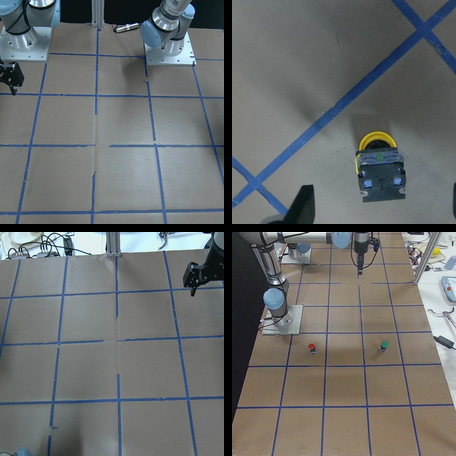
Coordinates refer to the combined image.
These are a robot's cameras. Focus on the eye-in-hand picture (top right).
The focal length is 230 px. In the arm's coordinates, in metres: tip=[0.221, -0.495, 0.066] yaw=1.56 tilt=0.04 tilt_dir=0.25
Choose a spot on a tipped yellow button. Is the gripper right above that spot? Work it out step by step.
Tipped yellow button: at (379, 167)
Spot straight below the gripper: (380, 181)
Gap right in the picture ≈ -0.001 m
Gap up in the picture ≈ 0.011 m
Picture right, in the arm's axes = (cos(yaw), sin(yaw)) = (cos(1.56), sin(1.56)) = (0.011, 1.000)
Picture up, in the arm's axes = (-sin(yaw), cos(yaw)) = (-1.000, 0.011)
Move = gap right · picture right + gap up · picture up = -0.001 · (0.011, 1.000) + 0.011 · (-1.000, 0.011) = (-0.011, -0.001) m
New position = tip + move = (0.221, -0.495) + (-0.011, -0.001) = (0.210, -0.496) m
Distance to move = √((-0.011)² + (-0.001)²) = 0.011 m
Lined up (within 0.02 m)? 0.011 < 0.02, so yes
